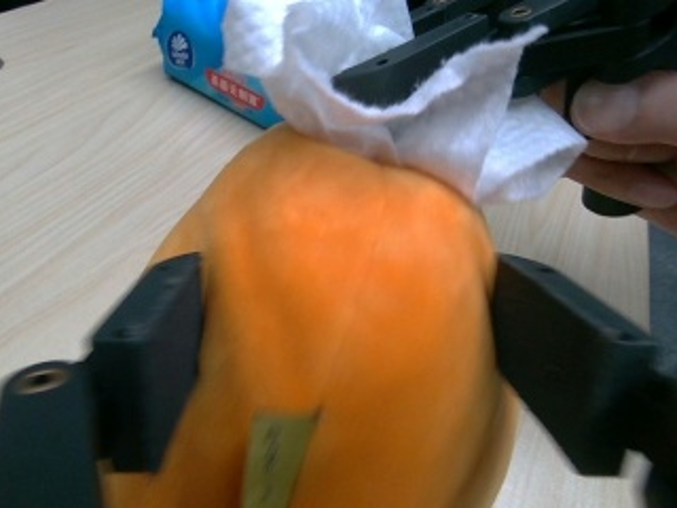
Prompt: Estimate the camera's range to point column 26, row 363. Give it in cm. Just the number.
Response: 18.8

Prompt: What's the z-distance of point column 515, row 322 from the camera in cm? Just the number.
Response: 9.0

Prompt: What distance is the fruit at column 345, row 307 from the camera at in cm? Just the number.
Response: 8.0

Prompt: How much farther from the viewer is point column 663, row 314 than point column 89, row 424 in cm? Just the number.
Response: 105.3

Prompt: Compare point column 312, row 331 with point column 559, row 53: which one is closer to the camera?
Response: point column 312, row 331

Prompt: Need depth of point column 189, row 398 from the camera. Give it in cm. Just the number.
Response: 8.1

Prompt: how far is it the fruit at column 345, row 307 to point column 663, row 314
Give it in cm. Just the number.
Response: 127.4

